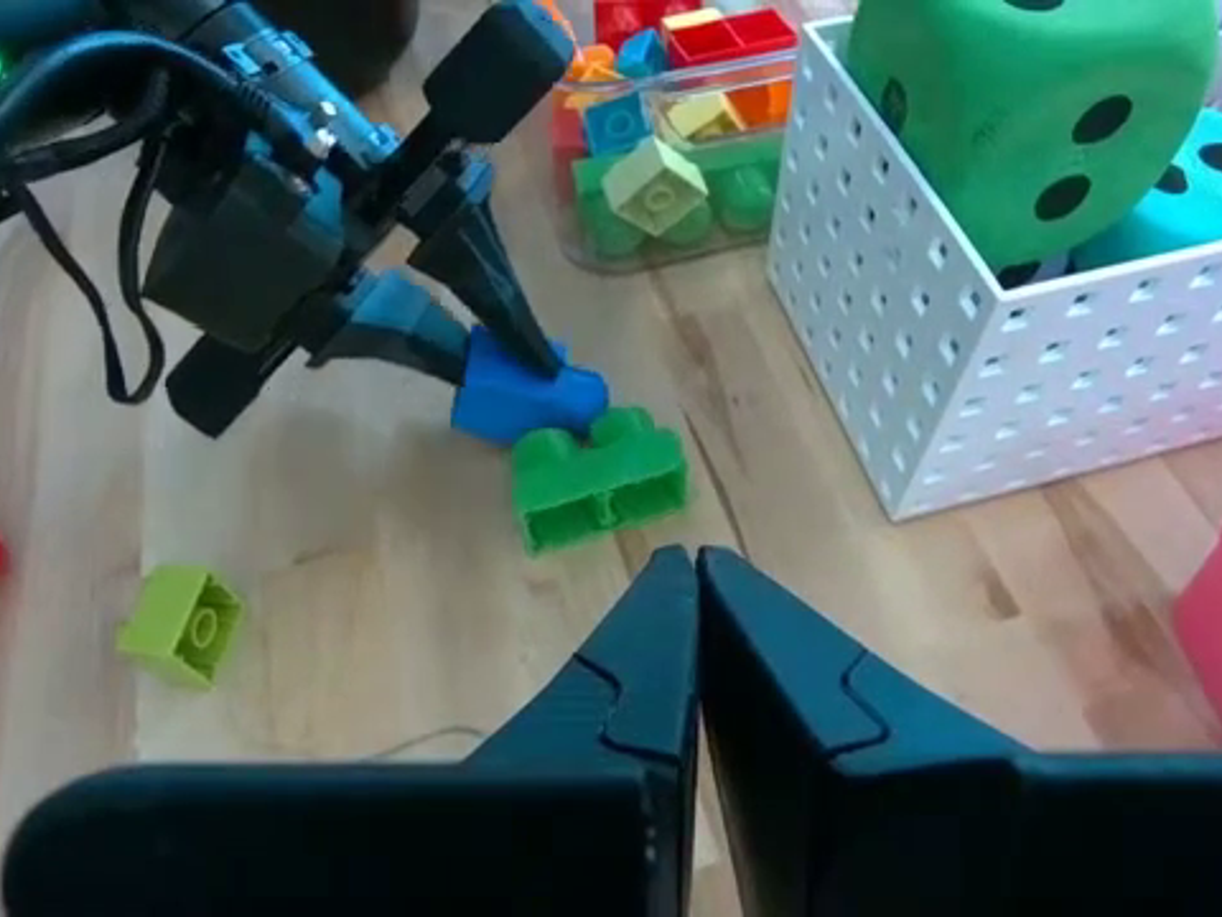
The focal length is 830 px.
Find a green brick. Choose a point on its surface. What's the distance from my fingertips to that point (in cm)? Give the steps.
Where the fingertips would meet: at (711, 595), depth ≈ 10.9 cm
Green brick: at (596, 487), depth ≈ 29.5 cm
Ahead = object depth - fingertip depth = 29.5 - 10.9 = 18.6 cm
Right of the fingertips ≈ -2.3 cm
Down from the fingertips ≈ -0.6 cm
Distance = √(ahead² + right² + down²) = √(18.6² + (-2.3)² + (-0.6)²) = 18.8 cm
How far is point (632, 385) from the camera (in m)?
0.36
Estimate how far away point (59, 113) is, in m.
0.21
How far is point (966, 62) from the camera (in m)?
0.22
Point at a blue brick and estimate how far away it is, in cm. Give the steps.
Location: (512, 403)
Edges: (466, 376), (589, 426)
Span in pixels = √((589 - 466)² + (426 - 376)²) = 133 px
True span ≈ 5.1 cm
Depth = focal length · true span / span in pixels = 830 · 5.1 / 133 = 31.8 cm
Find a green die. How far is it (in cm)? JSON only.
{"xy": [1037, 92], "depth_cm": 21.7}
